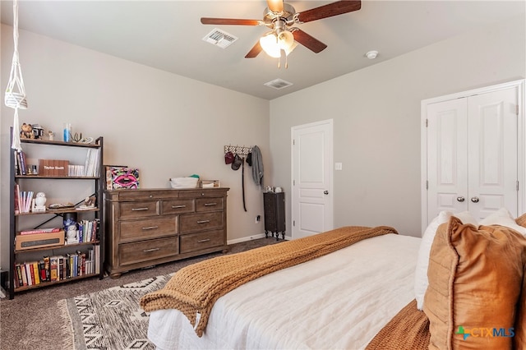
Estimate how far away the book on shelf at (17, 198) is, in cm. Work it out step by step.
Opposite edges: (16, 183), (17, 213)
True size ≈ 28.5 cm
Size in pixels = √((17 - 16)² + (213 - 183)²) = 30 px
Focal length ≈ 260 px
Depth = focal length × true size / size in pixels = 260 × 28.5 / 30 = 247.0 cm
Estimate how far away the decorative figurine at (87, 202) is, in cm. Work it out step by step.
Opposite edges: (76, 205), (96, 201)
True size ≈ 23.2 cm
Size in pixels = √((96 - 76)² + (205 - 201)²) = 20 px
Depth = focal length × true size / size in pixels = 260 × 23.2 / 20 = 301.6 cm
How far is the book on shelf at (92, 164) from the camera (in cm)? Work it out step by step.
Opposite edges: (93, 148), (90, 177)
True size ≈ 33.3 cm
Size in pixels = √((93 - 90)² + (177 - 148)²) = 29 px
Depth = focal length × true size / size in pixels = 260 × 33.3 / 29 = 298.6 cm
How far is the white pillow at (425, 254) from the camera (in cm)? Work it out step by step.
Opposite edges: (448, 211), (417, 308)
True size ≈ 40.1 cm
Size in pixels = √((448 - 417)² + (308 - 211)²) = 102 px
Depth = focal length × true size / size in pixels = 260 × 40.1 / 102 = 102.2 cm
